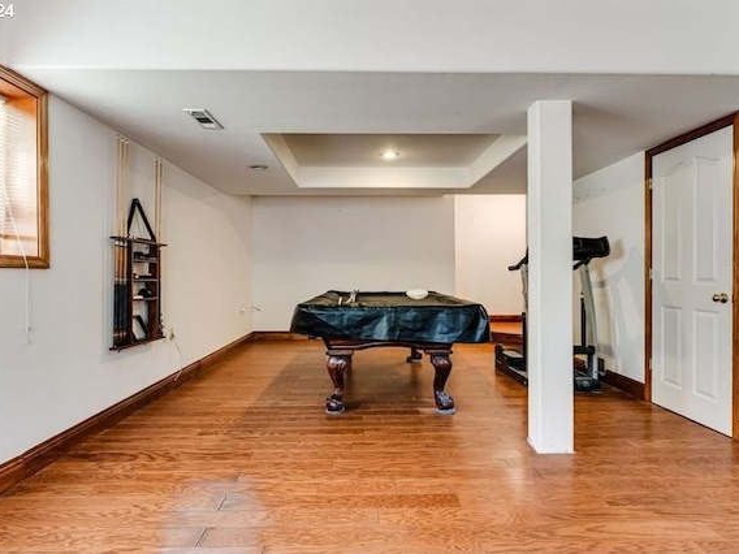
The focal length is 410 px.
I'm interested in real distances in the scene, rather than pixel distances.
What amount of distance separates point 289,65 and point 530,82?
1229 millimetres

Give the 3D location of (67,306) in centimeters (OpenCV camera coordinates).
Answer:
(-180, 17, 246)

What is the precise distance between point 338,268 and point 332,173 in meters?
1.81

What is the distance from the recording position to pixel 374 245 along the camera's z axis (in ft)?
20.9

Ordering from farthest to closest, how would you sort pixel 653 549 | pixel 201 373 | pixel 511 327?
1. pixel 511 327
2. pixel 201 373
3. pixel 653 549

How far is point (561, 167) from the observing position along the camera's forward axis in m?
2.37

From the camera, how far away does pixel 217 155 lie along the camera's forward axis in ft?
11.7

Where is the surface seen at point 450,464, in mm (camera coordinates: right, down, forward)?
(450, 1038, 2285)

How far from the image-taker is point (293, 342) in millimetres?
6184

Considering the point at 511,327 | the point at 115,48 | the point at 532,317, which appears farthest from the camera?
the point at 511,327

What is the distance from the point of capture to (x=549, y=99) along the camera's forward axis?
235 cm

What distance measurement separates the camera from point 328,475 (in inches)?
85.5

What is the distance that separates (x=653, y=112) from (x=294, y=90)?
7.17 feet

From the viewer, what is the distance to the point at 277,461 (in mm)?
2344

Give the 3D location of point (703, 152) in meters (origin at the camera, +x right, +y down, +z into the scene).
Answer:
(2.30, -0.85, 2.85)

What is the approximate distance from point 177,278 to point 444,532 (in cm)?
330

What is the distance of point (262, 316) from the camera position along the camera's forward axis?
251 inches

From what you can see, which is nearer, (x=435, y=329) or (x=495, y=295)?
(x=435, y=329)

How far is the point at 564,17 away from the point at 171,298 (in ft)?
11.9

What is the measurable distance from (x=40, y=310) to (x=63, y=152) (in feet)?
3.05

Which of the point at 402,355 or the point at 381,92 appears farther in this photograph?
the point at 402,355

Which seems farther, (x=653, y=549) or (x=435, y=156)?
(x=435, y=156)

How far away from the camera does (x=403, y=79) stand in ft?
6.93
